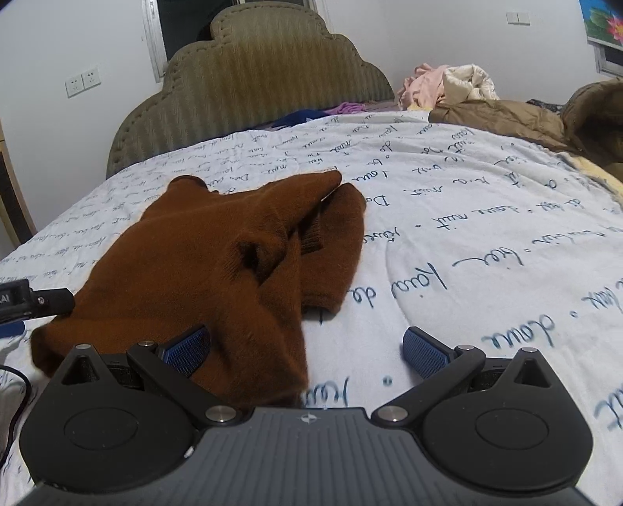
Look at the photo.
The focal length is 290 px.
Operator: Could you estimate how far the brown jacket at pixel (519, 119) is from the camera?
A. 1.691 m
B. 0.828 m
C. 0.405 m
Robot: C
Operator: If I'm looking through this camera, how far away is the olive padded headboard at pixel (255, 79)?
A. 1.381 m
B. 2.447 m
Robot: A
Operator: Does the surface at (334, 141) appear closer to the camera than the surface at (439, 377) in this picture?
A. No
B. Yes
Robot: A
